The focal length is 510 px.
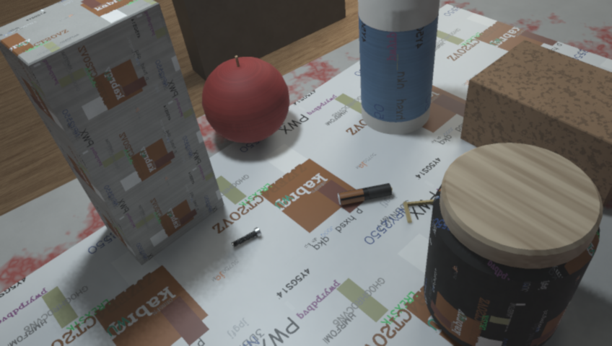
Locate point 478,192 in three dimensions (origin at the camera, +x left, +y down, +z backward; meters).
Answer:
(-0.094, 0.010, -0.279)

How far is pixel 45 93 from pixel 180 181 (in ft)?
0.415

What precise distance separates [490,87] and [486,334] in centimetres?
20.1

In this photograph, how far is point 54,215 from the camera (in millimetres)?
454

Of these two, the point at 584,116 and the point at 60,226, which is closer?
the point at 584,116

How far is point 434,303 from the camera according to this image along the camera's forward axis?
1.078ft

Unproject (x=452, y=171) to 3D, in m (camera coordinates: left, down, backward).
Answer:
(-0.084, -0.001, -0.292)

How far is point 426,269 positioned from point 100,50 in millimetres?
242

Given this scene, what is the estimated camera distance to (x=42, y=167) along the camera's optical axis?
1.473 metres

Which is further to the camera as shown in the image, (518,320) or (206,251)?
(206,251)

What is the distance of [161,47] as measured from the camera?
325 millimetres

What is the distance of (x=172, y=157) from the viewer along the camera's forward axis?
37.4cm

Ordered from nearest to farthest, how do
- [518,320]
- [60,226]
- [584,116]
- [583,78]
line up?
[518,320] → [584,116] → [583,78] → [60,226]

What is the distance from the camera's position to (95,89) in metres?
0.306

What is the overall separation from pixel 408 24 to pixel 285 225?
0.188m

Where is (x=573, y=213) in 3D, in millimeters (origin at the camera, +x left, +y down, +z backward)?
(-137, 21, -263)

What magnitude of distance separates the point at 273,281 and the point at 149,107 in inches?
6.04

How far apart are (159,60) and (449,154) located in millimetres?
262

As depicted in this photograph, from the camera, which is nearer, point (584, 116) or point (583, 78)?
point (584, 116)

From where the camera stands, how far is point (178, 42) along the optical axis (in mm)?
1899

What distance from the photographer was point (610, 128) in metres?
0.366

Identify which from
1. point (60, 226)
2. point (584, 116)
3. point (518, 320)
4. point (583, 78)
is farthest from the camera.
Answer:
point (60, 226)

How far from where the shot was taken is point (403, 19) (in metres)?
0.398
